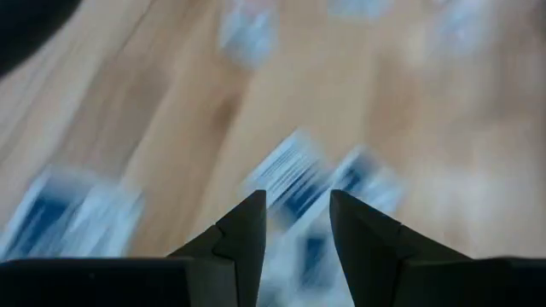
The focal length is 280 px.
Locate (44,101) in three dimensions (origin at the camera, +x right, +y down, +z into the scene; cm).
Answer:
(-11.8, -2.8, 14.1)

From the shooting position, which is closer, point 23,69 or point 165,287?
point 165,287

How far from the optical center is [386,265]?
0.212ft

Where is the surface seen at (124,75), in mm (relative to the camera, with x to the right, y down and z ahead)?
(-86, -46, 157)

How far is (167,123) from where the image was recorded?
159 mm

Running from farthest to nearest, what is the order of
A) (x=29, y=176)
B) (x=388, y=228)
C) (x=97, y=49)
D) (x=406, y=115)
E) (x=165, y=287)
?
1. (x=406, y=115)
2. (x=97, y=49)
3. (x=29, y=176)
4. (x=388, y=228)
5. (x=165, y=287)

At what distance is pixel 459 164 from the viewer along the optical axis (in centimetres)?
23.0

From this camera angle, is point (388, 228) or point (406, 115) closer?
point (388, 228)

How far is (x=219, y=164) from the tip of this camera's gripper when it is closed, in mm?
70

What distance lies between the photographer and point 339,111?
202 mm

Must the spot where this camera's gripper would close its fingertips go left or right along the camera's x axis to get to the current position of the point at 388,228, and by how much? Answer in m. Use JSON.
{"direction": "right", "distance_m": 0.020}

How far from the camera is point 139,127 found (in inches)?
6.02

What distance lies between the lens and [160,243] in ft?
0.467

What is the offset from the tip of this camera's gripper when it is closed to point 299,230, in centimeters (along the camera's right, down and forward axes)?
(0.5, 2.6, 5.9)

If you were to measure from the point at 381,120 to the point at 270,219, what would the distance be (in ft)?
0.388

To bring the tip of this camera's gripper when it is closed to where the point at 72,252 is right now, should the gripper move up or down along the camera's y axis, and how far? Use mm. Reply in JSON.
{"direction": "down", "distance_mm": 27}

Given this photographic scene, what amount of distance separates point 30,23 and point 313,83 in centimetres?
16.9

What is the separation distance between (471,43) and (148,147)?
31.7 cm

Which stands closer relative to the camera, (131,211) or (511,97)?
(131,211)

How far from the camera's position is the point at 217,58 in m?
0.179

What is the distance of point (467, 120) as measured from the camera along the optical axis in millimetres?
248

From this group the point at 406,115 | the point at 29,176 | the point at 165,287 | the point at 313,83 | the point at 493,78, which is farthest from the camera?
the point at 493,78

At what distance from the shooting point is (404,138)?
217 millimetres

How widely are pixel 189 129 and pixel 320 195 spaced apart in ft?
0.299

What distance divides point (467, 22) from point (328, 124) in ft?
0.723

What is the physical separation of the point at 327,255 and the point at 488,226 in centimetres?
15.3

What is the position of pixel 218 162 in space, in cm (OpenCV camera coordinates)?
(-3.3, 0.4, 16.3)
